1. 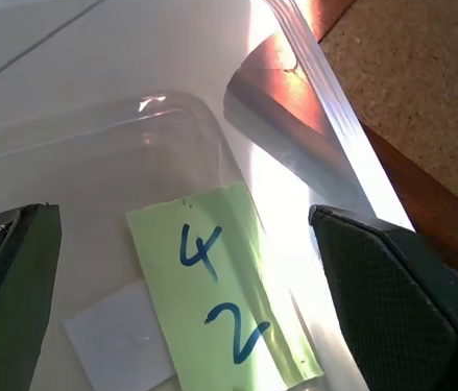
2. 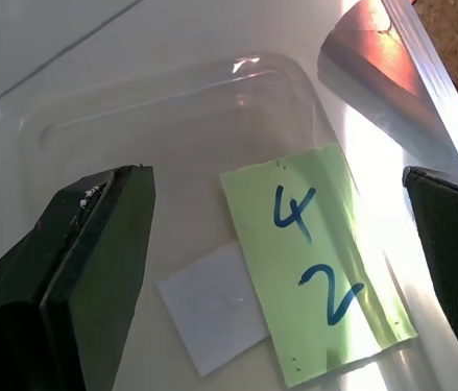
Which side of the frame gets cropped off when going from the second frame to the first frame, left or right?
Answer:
left
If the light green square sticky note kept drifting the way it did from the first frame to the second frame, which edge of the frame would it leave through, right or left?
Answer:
right
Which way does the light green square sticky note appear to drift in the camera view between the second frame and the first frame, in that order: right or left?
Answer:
left
